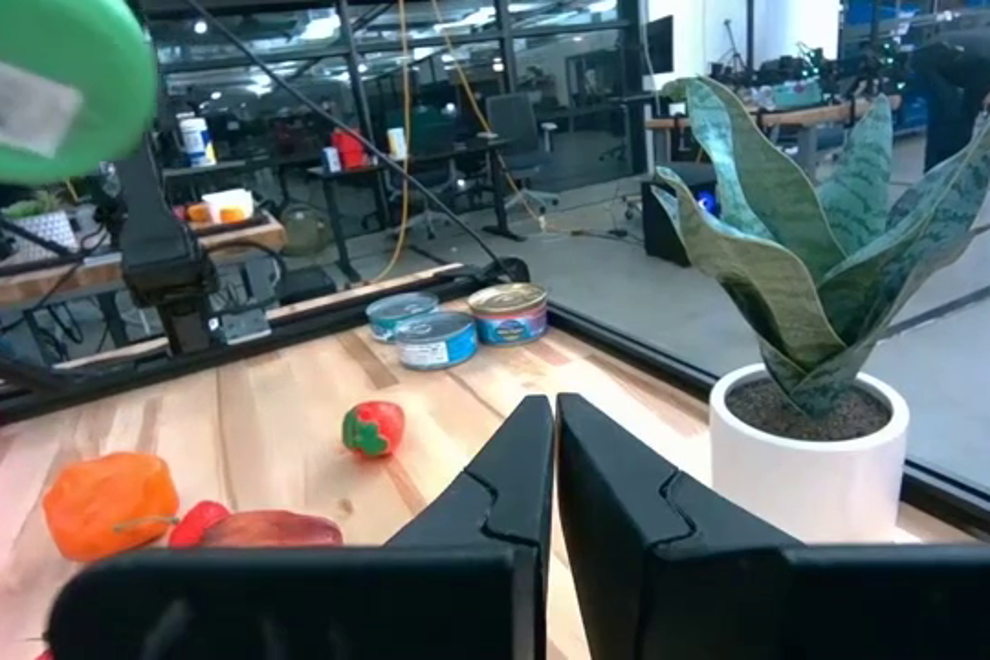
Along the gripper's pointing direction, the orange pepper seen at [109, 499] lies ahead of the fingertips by 8.3 inches.
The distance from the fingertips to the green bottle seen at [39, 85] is 6.6 inches.
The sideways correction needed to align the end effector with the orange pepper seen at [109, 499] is 10.2 inches to the left.
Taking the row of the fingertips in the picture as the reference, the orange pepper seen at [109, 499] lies below it.
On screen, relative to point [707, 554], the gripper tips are higher.
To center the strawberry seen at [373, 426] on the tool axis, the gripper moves 4.4 inches to the left and 6.7 inches down.
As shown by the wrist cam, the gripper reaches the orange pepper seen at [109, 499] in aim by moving down.
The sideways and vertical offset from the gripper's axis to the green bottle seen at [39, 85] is 5.4 inches to the left and 2.4 inches up.
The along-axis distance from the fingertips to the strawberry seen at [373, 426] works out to 11.6 inches.
